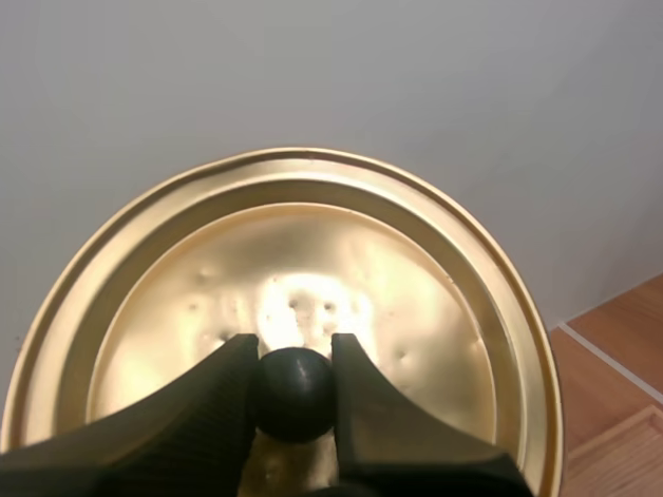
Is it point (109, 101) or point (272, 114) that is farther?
point (272, 114)

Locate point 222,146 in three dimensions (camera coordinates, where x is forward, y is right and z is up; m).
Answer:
(0.270, -0.072, 0.067)

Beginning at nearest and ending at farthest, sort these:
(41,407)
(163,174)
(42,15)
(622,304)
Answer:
(41,407)
(42,15)
(163,174)
(622,304)

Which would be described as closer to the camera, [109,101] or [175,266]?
[175,266]

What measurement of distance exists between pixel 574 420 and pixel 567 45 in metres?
0.412

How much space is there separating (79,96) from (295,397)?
0.695 feet

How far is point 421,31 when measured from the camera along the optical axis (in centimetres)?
28.1

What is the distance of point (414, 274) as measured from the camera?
14.9 centimetres

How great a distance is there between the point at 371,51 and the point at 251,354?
9.09 inches

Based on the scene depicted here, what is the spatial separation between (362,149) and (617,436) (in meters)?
0.422

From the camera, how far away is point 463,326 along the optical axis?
14.5cm

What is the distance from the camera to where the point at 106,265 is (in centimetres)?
13.7

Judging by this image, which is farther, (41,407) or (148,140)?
(148,140)

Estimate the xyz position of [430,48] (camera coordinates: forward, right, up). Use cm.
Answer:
(28.9, 7.0, 14.3)

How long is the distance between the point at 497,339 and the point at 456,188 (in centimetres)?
25.3

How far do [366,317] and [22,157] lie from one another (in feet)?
0.715

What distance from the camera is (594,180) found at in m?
0.449

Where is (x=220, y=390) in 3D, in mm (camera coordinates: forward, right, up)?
(91, -25, -32)

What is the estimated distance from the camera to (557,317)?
0.581 m

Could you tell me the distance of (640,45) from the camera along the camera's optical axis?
36.8 centimetres

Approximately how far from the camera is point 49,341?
0.423 ft

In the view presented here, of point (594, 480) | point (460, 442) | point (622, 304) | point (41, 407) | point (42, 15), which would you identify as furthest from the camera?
point (622, 304)

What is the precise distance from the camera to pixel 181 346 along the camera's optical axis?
139 millimetres
